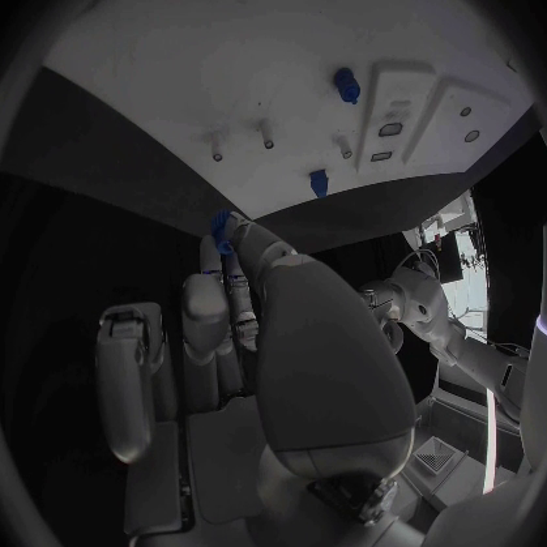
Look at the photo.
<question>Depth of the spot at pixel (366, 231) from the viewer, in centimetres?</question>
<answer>48 cm</answer>
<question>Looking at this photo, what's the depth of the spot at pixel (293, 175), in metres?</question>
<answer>0.19 m</answer>
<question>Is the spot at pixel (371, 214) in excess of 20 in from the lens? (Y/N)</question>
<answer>N</answer>
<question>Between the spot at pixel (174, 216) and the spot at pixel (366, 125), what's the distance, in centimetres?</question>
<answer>24 cm</answer>
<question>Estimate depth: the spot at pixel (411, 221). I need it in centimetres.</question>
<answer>43 cm</answer>
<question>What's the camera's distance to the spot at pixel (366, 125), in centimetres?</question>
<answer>12 cm</answer>
